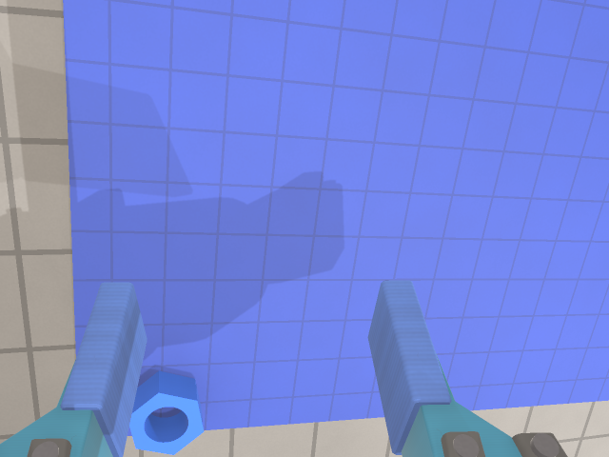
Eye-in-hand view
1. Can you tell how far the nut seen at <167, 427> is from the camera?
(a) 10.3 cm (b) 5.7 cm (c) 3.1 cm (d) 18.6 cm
(d) 18.6 cm
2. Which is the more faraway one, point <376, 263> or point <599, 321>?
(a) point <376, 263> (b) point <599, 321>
(b) point <599, 321>
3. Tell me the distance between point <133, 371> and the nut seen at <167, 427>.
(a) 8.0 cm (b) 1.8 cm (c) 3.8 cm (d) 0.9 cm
(a) 8.0 cm
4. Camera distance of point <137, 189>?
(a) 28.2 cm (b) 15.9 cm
(b) 15.9 cm
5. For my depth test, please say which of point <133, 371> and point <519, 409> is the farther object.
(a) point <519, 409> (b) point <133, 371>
(a) point <519, 409>
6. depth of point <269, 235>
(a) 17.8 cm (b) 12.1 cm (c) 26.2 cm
(a) 17.8 cm
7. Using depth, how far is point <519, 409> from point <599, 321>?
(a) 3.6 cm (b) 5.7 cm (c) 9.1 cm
(b) 5.7 cm
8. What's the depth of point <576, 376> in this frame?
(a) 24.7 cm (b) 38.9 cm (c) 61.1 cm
(a) 24.7 cm
